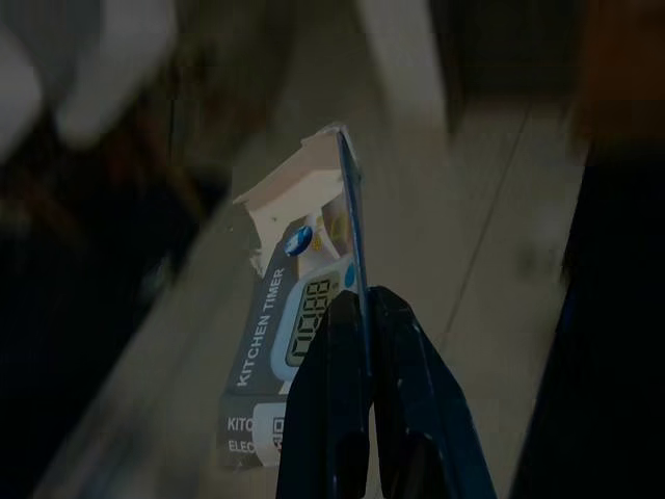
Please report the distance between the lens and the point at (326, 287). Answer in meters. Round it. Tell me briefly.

From the lens, the point at (326, 287) is about 0.14 m away.

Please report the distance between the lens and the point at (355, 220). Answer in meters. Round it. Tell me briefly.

From the lens, the point at (355, 220) is about 0.14 m away.

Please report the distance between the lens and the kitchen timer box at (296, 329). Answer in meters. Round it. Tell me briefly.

From the lens, the kitchen timer box at (296, 329) is about 0.14 m away.

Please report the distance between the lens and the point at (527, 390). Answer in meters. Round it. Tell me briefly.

From the lens, the point at (527, 390) is about 0.80 m away.

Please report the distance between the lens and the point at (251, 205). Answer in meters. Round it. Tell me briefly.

From the lens, the point at (251, 205) is about 0.20 m away.

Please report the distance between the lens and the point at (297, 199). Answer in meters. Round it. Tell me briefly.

From the lens, the point at (297, 199) is about 0.18 m away.

